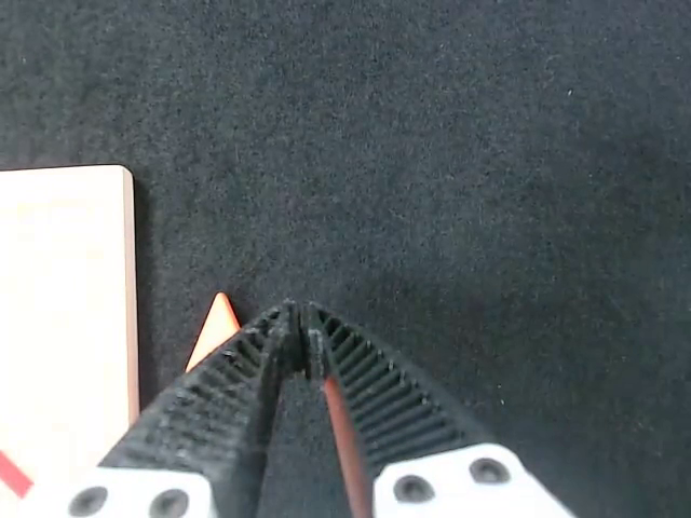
Query: Quick check: how far is the surface at x=599, y=177 from the surface at x=173, y=330?
Result: 15.0 cm
Query: What's the distance from my viewpoint to the surface at x=126, y=350?
Result: 14.9 cm
Query: I'd like the distance from the camera to the surface at x=513, y=499.
Result: 7.2 cm
Query: For this image, determine the depth of the surface at x=599, y=177.
Result: 16.8 cm
Query: Give me the depth of the surface at x=588, y=132.
Result: 17.1 cm
Query: Depth to the surface at x=624, y=447, please.
Result: 15.3 cm
